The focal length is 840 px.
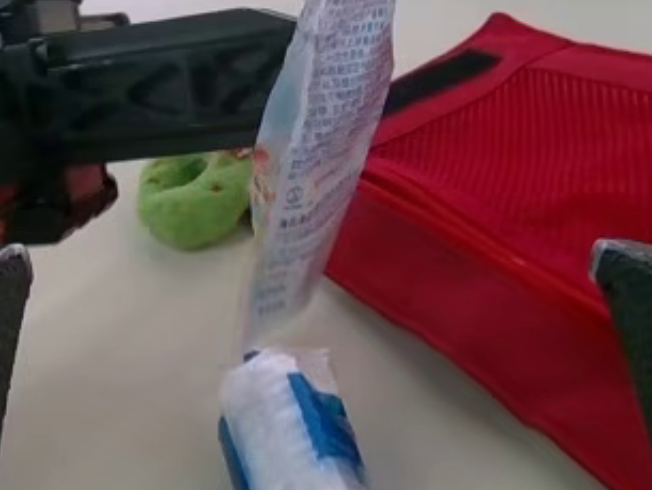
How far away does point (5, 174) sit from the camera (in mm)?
176

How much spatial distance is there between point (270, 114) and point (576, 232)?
17.5 centimetres

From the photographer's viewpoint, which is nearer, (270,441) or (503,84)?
(270,441)

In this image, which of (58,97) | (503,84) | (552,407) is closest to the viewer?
(58,97)

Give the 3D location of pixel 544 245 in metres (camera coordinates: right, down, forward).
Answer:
(0.073, 0.000, 0.295)

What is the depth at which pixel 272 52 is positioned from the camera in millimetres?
174

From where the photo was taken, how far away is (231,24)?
0.17 meters

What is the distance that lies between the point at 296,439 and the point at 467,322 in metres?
0.08

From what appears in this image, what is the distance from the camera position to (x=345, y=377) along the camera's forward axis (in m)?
0.28

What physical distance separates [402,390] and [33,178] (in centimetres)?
13.9

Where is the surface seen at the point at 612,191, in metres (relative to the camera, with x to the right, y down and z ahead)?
(0.102, -0.020, 0.314)

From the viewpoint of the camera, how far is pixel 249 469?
231 mm

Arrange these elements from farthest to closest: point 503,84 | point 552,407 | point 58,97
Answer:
point 503,84, point 552,407, point 58,97

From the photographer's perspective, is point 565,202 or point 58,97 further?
point 565,202

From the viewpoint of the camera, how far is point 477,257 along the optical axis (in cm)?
29.5

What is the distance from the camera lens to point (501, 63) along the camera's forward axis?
15.98 inches

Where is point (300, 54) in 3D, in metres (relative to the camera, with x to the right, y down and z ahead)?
(-0.005, -0.034, 0.150)

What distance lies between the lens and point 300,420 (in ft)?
0.77

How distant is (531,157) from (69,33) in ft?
0.70

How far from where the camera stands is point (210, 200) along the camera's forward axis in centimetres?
34.3

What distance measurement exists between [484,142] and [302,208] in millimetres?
213

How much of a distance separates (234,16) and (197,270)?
17.6 cm
